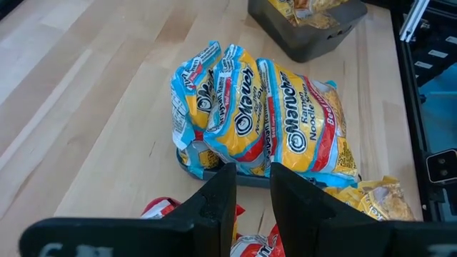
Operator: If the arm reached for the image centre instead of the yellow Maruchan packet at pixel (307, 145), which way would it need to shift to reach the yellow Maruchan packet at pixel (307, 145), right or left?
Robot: right
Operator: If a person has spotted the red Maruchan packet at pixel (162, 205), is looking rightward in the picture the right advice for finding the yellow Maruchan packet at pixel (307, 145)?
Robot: yes
